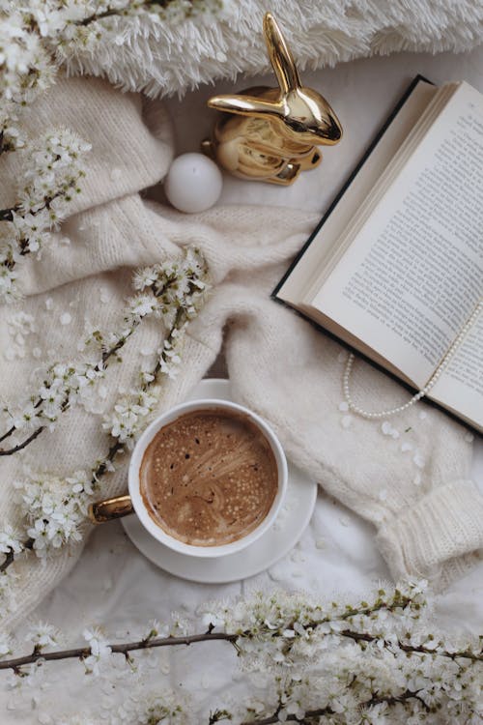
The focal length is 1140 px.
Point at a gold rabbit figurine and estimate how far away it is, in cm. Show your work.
Pixel: (273, 123)
Edge pixels: (252, 179), (279, 28)
Size in the image = √((279 - 252)² + (179 - 28)²) = 153 px
Physical size ≈ 10.8 cm
Distance from the camera = focal length × physical size / size in the image = 1140 × 10.8 / 153 = 80.5 cm
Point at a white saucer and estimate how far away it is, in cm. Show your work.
Pixel: (253, 552)
Edge pixels: (176, 575), (298, 469)
Size in the image = √((298 - 176)² + (575 - 469)²) = 162 px
Physical size ≈ 12.2 cm
Distance from the camera = focal length × physical size / size in the image = 1140 × 12.2 / 162 = 85.9 cm
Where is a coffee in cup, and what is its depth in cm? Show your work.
Pixel: (203, 478)
Edge pixels: (91, 519), (282, 449)
Size in the image = √((282 - 91)² + (519 - 449)²) = 203 px
Physical size ≈ 15.0 cm
Distance from the camera = focal length × physical size / size in the image = 1140 × 15.0 / 203 = 84.2 cm
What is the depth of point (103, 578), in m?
0.882
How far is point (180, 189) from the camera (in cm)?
85.8
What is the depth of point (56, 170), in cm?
78.7
